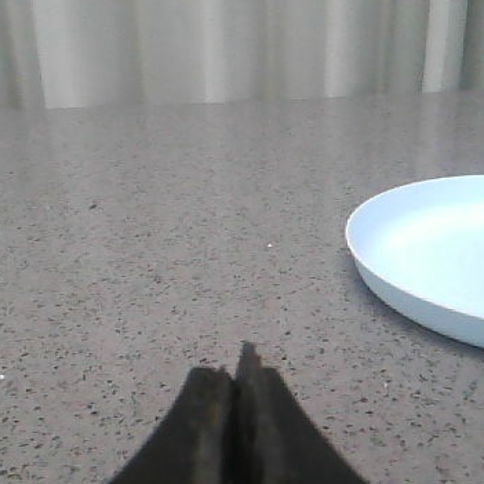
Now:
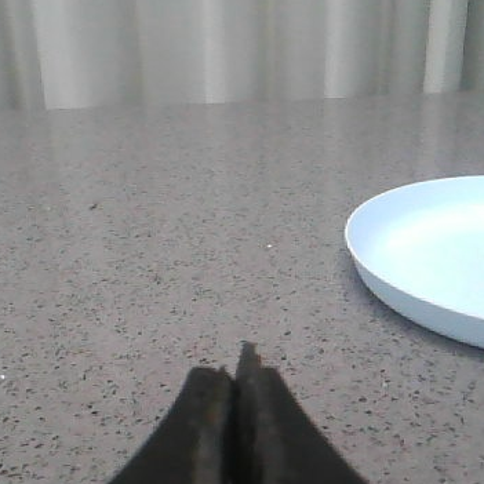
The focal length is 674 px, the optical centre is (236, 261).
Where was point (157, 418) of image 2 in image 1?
[157, 418]
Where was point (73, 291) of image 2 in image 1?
[73, 291]
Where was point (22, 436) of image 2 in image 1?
[22, 436]
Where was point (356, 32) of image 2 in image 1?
[356, 31]
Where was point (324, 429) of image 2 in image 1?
[325, 429]
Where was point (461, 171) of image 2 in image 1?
[461, 170]
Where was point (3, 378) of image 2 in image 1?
[2, 378]
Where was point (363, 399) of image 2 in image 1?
[364, 399]
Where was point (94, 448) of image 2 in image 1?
[94, 449]
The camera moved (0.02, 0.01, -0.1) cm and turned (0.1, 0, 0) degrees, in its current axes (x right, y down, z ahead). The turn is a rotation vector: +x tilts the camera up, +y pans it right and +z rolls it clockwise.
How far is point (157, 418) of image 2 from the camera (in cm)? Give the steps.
In image 1: (157, 418)
Lens distortion: small
With the camera's turn undone = (157, 418) rotated by (-0.1, 0, 0) degrees = (157, 419)
Disparity in y = 419 - 418 = 1 px, too small to triangulate
Estimated depth: about 25.3 cm
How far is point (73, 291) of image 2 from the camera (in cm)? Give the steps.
In image 1: (73, 291)
Lens distortion: small
With the camera's turn undone = (73, 291) rotated by (-0.1, 0, 0) degrees = (73, 292)
Disparity in y = 292 - 291 = 1 px, too small to triangulate
Estimated depth: about 33.8 cm
